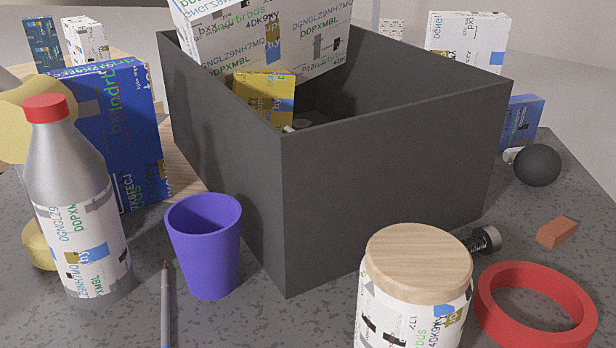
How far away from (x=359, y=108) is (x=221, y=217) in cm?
33.2

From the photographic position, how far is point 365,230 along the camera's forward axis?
437mm

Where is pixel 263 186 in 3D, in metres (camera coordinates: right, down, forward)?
(-0.039, 0.011, 0.398)

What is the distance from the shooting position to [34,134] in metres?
0.344

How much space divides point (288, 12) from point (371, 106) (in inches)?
8.22

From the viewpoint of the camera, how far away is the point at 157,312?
411 millimetres

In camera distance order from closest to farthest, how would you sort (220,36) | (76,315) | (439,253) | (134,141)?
(439,253)
(76,315)
(220,36)
(134,141)

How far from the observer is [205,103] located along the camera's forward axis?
0.491 m

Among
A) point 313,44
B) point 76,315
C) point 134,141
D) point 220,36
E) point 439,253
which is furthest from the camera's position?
point 313,44

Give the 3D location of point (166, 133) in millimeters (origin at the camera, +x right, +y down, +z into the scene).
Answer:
(-230, -67, 735)

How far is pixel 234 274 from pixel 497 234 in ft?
0.888

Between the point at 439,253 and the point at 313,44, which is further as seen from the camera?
the point at 313,44

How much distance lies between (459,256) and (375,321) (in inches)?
2.93

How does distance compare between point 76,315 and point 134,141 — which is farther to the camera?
point 134,141

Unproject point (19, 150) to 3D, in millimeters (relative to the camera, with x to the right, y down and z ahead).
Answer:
(-250, -20, 391)

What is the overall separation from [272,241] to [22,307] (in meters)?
0.238

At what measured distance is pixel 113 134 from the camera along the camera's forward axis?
0.493 metres

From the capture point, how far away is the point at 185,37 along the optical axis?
19.27 inches

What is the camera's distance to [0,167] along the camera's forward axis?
4.245 feet

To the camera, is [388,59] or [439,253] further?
[388,59]

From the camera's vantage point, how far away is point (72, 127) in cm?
35.6

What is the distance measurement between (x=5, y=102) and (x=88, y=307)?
0.631 ft

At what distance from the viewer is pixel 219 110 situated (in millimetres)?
453
